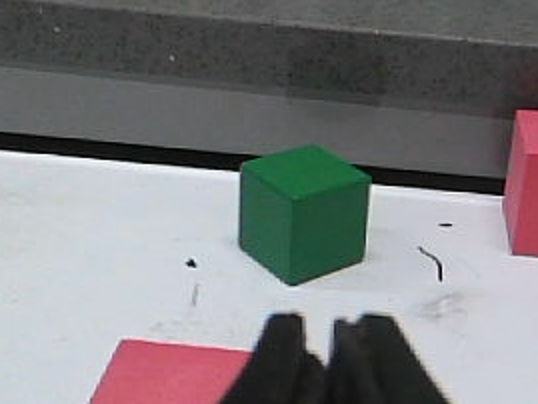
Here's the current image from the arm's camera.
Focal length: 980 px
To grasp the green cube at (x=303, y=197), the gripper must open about 2.5 inches.
